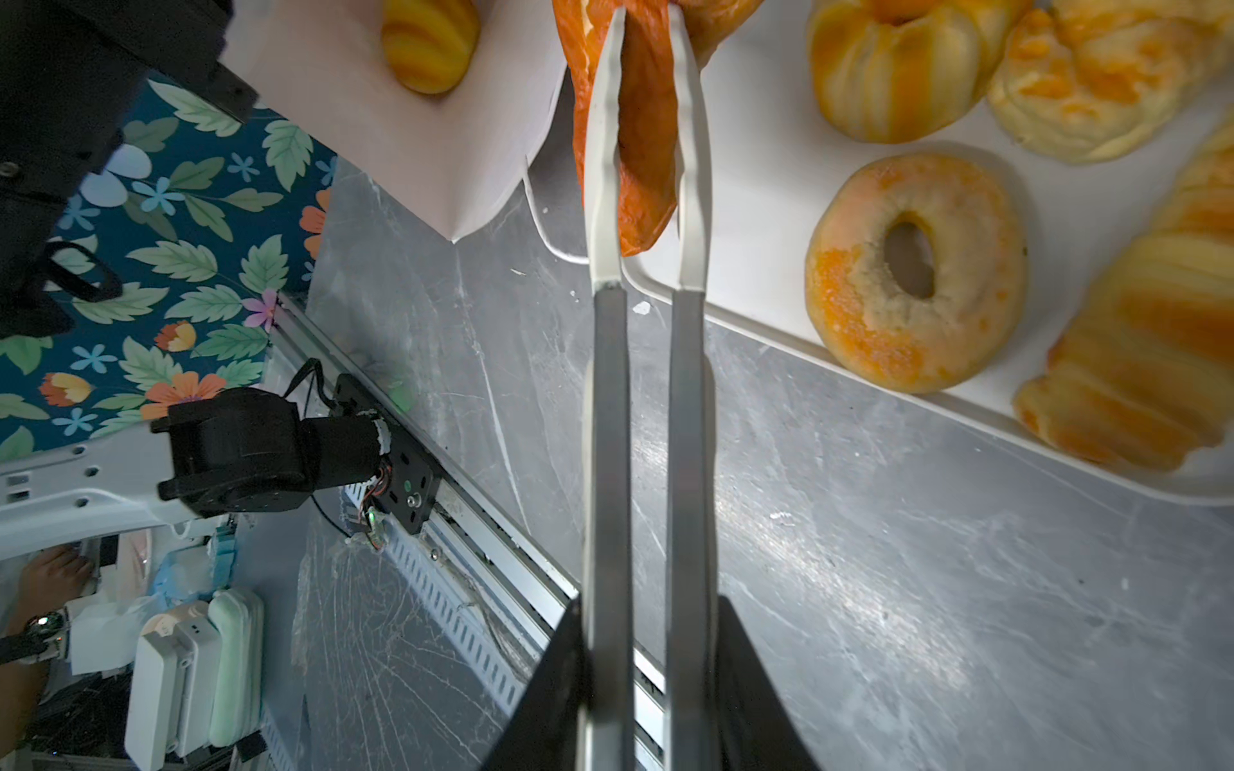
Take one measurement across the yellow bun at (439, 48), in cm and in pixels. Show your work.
Actual span ≈ 6.1 cm
Edge pixels: (382, 48), (475, 48)
Span in pixels = 475 - 382 = 93 px
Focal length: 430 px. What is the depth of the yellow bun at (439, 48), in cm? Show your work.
Distance = focal length · actual span / span in pixels = 430 · 6.1 / 93 = 28.2 cm
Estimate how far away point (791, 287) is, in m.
0.238
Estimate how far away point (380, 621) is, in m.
0.436
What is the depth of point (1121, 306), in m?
0.153
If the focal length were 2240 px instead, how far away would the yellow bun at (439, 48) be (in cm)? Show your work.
Distance = focal length · actual span / span in pixels = 2240 · 6.1 / 93 = 146.9 cm
